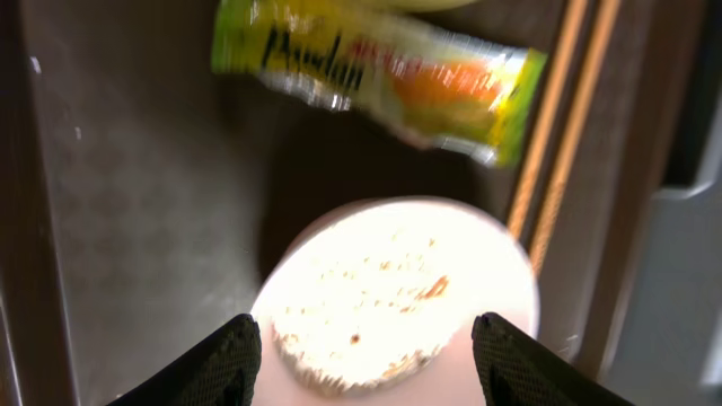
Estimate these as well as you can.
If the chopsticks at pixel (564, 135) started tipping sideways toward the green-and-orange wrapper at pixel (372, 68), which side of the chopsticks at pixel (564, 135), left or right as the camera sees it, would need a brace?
left

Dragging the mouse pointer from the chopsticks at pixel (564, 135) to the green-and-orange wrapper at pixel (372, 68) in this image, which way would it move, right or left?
left

